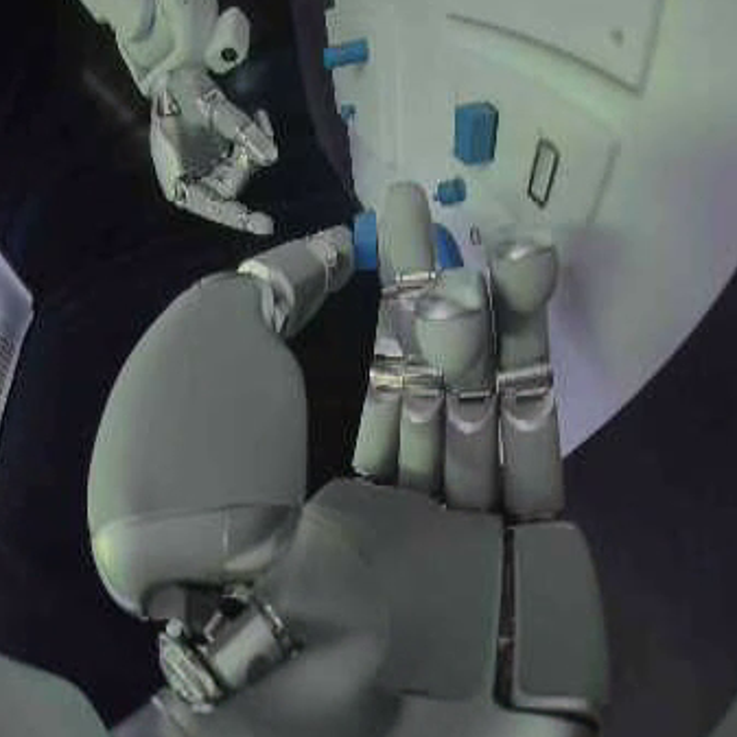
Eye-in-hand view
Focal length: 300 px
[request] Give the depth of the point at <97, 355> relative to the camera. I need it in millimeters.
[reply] The depth of the point at <97, 355> is 782mm.
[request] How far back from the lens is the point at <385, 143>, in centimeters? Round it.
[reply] The point at <385, 143> appears at a camera distance of 23cm.
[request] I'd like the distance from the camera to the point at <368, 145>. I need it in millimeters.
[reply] Along the camera's viewing axis, the point at <368, 145> is 263mm out.
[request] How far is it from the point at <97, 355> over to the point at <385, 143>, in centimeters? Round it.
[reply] The straight-line distance between the point at <97, 355> and the point at <385, 143> is 115cm.
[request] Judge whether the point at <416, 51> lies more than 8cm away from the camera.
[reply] yep
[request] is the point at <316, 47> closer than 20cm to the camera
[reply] nope
